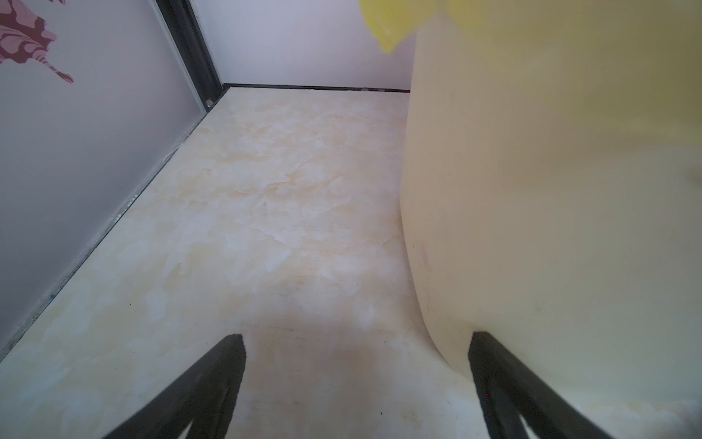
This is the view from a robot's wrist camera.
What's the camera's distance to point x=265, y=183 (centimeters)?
25.9 centimetres.

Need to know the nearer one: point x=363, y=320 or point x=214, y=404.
Point x=214, y=404.

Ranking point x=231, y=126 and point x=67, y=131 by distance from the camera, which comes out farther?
Point x=231, y=126.

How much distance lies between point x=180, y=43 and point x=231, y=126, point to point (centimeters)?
14.2 centimetres.

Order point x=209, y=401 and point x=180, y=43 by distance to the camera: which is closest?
Point x=209, y=401.

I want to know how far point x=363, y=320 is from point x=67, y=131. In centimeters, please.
33.2 centimetres.

